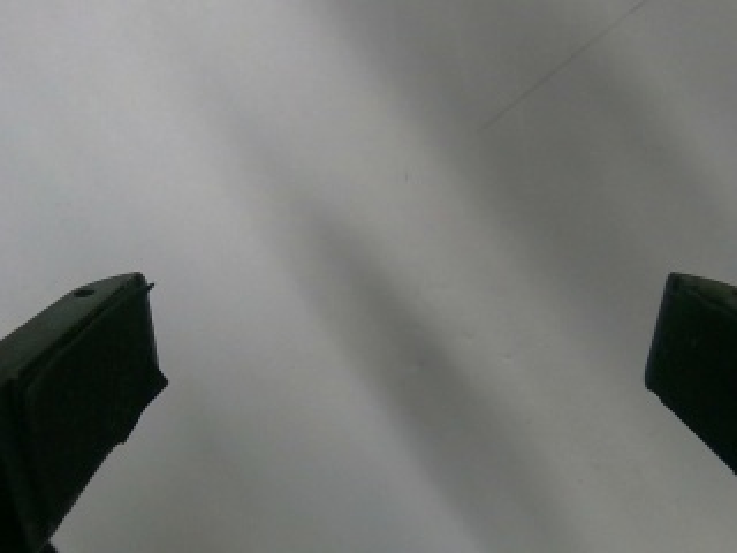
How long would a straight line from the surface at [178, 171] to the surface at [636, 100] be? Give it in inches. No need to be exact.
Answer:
About 6 inches, straight-line.
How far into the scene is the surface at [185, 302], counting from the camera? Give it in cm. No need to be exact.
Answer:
17 centimetres from the camera.
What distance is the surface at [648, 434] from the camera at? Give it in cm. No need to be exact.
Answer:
Close to 17 centimetres.
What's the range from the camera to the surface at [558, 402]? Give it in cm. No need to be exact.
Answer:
About 17 centimetres.
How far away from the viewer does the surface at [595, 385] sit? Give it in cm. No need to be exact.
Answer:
It's 17 centimetres away.
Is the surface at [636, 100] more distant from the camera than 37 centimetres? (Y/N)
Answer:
N
